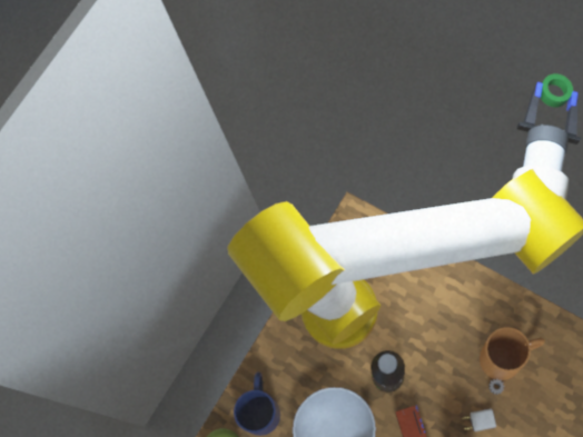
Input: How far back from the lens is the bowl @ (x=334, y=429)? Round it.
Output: ~1.6 m
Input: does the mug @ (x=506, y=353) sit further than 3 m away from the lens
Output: no
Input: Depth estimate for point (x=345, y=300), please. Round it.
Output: ~1.4 m
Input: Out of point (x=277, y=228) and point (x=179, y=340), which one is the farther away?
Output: point (x=179, y=340)
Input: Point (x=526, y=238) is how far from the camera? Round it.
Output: ~1.2 m
